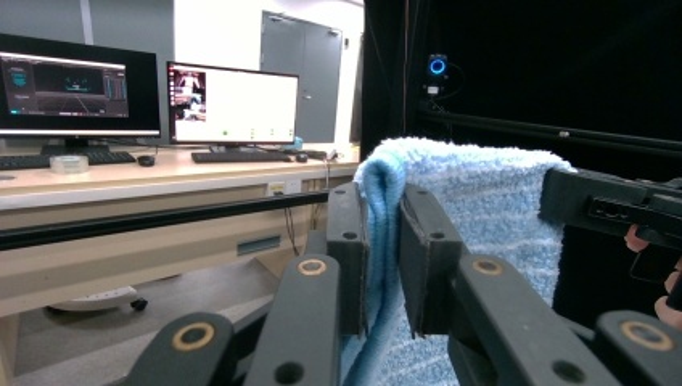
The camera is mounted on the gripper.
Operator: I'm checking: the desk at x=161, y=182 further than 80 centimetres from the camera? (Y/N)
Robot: Y
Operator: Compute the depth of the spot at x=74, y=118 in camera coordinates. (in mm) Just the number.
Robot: 1354
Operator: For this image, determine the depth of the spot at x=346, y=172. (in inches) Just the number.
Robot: 68.5
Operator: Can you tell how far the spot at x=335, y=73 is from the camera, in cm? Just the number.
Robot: 512.7
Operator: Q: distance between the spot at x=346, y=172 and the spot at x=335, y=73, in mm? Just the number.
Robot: 3775
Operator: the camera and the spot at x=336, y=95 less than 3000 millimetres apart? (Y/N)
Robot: N
